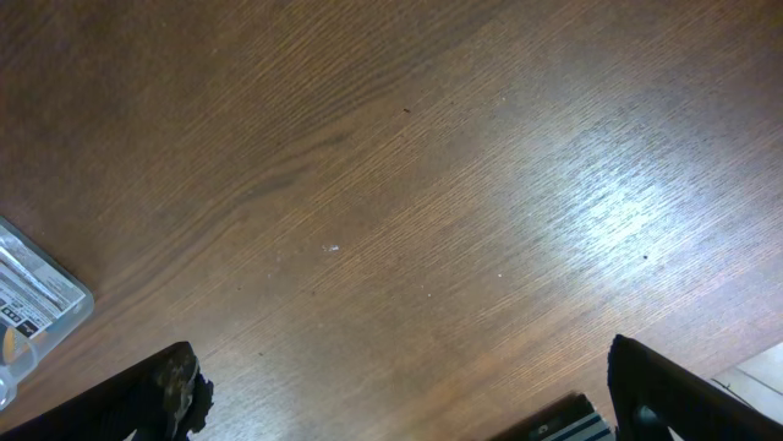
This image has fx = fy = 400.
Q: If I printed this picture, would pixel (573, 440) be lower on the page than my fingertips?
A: yes
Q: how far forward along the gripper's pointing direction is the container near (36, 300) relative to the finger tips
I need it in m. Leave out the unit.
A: 0.151
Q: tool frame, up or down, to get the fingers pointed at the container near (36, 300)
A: down
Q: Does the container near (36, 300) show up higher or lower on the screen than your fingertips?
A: higher
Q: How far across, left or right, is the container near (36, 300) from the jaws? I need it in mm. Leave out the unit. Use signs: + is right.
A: -245
